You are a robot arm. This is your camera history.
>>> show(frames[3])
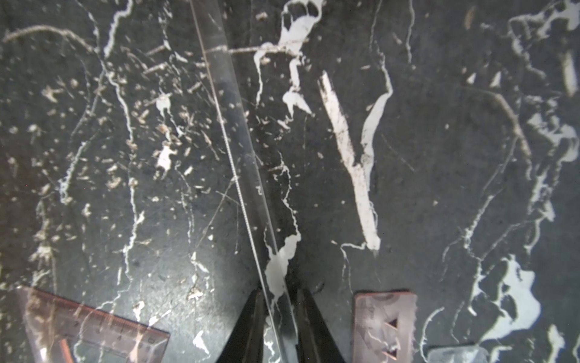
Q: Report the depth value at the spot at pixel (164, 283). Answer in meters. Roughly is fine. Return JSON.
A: {"value_m": 0.10}
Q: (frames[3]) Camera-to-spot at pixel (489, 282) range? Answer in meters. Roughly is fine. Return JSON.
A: {"value_m": 0.10}
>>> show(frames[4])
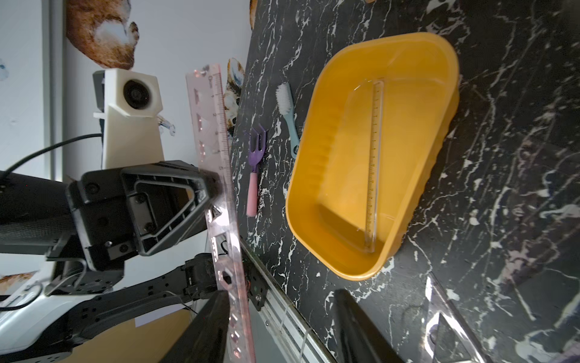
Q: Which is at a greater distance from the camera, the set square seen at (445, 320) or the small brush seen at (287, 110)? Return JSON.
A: {"value": "small brush"}
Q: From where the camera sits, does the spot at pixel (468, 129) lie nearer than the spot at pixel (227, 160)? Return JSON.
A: {"value": false}
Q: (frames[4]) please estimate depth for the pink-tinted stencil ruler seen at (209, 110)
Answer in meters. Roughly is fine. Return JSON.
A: {"value_m": 0.14}
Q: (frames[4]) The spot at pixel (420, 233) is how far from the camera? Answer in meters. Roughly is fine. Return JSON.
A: {"value_m": 0.23}
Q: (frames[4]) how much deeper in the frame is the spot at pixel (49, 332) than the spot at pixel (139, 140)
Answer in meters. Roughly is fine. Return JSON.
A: {"value_m": 0.17}
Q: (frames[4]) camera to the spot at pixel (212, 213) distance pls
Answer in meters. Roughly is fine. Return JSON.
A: {"value_m": 0.16}
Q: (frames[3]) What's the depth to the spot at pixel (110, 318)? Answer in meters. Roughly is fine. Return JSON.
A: {"value_m": 0.10}
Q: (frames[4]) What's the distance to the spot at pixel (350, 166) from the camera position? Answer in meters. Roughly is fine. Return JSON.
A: {"value_m": 0.31}
